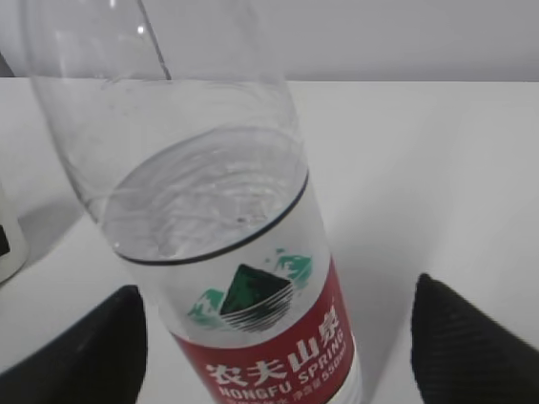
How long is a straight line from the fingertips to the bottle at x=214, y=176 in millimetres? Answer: 38 millimetres
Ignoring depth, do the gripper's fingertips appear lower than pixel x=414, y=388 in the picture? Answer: no
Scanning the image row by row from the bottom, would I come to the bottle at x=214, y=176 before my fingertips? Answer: no
